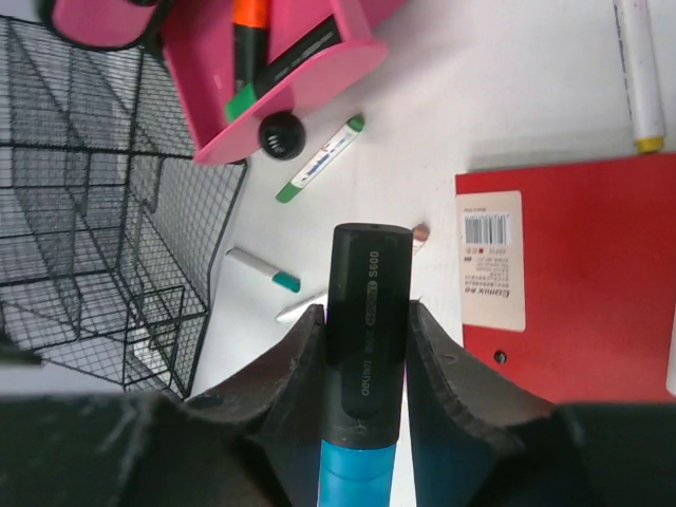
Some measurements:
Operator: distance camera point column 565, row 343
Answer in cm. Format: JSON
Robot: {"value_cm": 23.3}
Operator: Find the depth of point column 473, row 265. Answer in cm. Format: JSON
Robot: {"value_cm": 26.8}
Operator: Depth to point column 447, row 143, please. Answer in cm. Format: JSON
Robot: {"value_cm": 29.3}
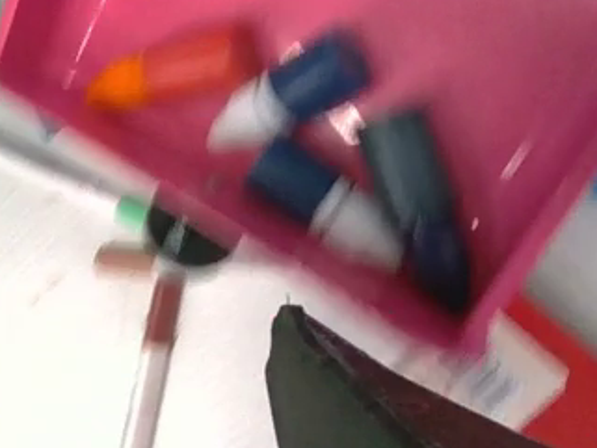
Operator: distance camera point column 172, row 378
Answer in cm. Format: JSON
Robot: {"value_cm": 36.6}
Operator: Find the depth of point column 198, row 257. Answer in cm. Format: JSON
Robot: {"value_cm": 24.3}
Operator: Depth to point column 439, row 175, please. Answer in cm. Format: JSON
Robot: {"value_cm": 22.8}
